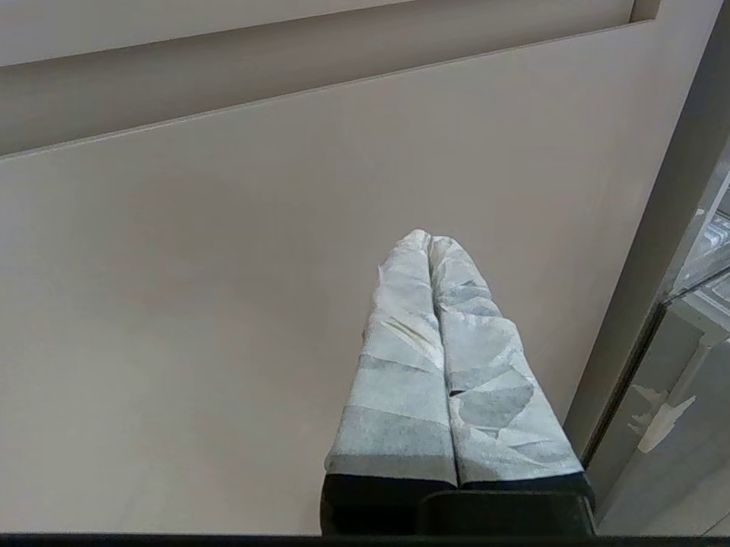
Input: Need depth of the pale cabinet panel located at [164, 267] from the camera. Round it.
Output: About 26 centimetres from the camera.
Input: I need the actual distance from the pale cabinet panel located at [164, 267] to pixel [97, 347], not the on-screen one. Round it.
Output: approx 6 centimetres
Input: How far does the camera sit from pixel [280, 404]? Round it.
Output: Looks like 37 centimetres.
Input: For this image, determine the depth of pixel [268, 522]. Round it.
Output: Somewhere near 46 centimetres.
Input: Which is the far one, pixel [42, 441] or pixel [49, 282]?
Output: That would be pixel [42, 441].
